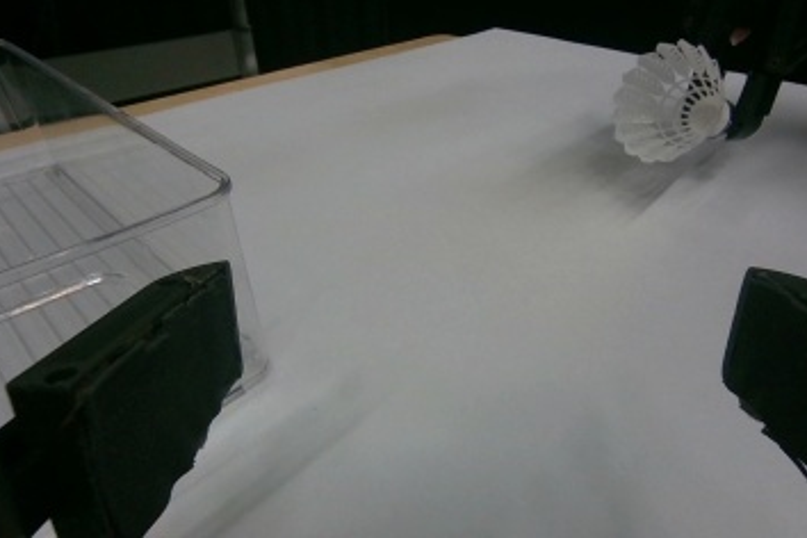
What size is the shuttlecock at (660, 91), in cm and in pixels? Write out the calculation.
Real size ≈ 6.2 cm
Edge pixels: (639, 55), (694, 147)
Size in the image = sqrt((694 - 639)^2 + (147 - 55)^2) = 107 px
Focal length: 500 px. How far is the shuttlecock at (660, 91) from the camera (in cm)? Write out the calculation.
Distance from the camera = focal length * real size / size in the image = 500 * 6.2 / 107 = 29.0 cm
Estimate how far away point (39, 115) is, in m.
0.290
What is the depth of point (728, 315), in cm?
22.2
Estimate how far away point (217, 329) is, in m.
0.081
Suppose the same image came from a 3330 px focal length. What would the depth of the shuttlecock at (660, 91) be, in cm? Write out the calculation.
Distance from the camera = focal length * real size / size in the image = 3330 * 6.2 / 107 = 193.0 cm
